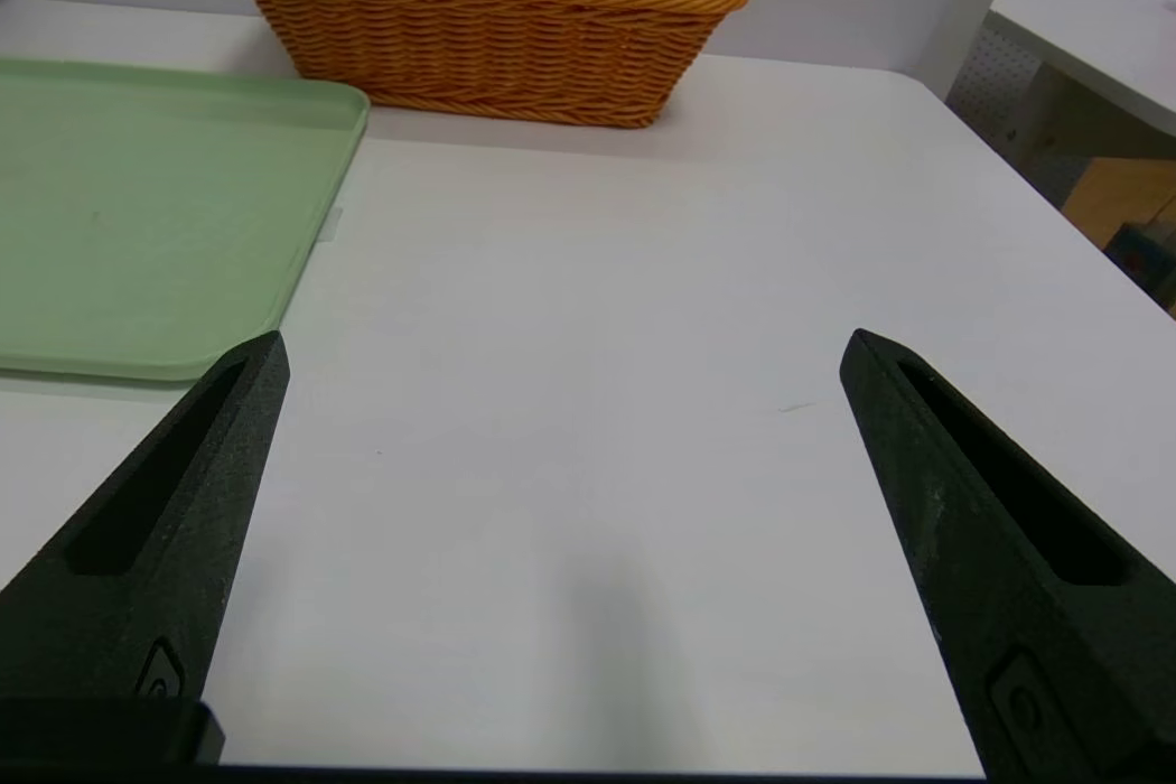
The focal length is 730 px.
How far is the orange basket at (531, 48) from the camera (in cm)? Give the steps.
True span ≈ 23.8 cm
Edge pixels: (289, 52), (698, 52)
Apparent span = 698 − 289 = 409 px
Depth = focal length × true span / apparent span = 730 × 23.8 / 409 = 42.5 cm
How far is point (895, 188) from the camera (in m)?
0.420
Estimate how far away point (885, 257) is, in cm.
36.1
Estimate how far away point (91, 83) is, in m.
0.441
